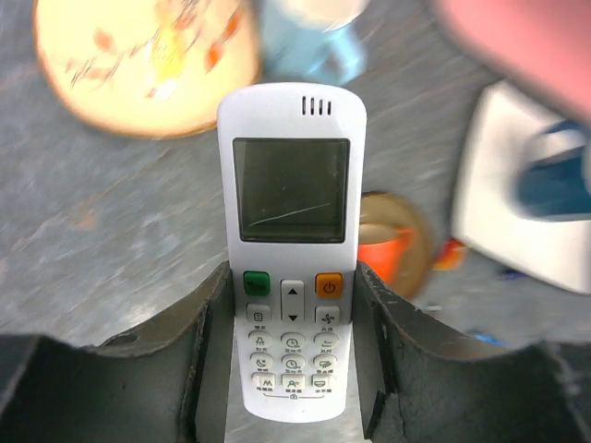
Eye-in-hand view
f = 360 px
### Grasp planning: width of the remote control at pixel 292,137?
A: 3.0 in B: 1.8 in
B

